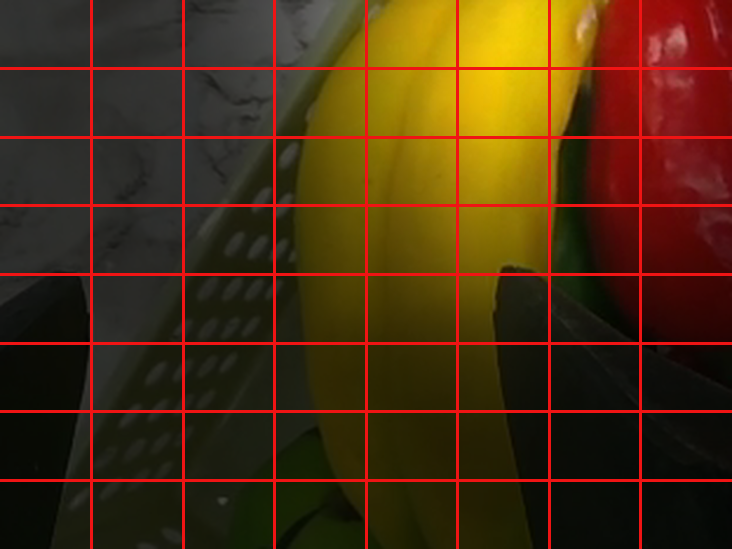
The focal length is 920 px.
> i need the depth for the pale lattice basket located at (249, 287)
289 mm.
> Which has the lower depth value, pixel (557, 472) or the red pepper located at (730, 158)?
Pixel (557, 472).
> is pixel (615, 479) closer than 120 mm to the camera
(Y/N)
Y.
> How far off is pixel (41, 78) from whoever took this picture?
359 mm.
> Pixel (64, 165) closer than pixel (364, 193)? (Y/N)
N.
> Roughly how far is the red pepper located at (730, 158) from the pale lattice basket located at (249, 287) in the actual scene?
149 mm.
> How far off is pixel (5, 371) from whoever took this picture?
110 mm.
